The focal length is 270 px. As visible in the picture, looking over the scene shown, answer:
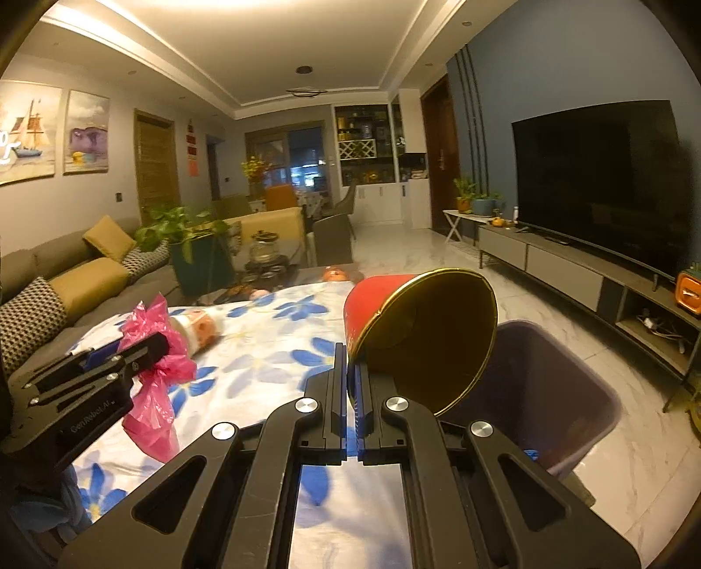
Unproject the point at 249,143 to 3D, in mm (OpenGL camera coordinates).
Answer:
(-1890, 2714, -4370)

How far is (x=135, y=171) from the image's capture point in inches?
78.38

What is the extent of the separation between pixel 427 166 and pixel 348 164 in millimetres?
1438

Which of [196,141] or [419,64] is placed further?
[196,141]

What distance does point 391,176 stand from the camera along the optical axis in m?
4.618

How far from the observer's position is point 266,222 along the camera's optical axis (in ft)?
6.759

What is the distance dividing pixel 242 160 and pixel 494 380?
534.1cm

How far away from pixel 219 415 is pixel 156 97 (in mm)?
3825

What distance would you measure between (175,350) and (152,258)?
2.130m

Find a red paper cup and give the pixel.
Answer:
(373,302)

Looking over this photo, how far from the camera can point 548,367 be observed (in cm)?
28.2

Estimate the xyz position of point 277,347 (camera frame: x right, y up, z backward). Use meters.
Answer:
(-0.093, -0.078, -0.336)

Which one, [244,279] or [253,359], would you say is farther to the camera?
[244,279]

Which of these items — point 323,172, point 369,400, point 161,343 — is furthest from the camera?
point 323,172

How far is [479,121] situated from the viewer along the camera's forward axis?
7.269 feet

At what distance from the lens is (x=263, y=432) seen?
67mm

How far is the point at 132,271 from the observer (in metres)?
1.460

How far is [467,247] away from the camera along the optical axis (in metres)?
2.839
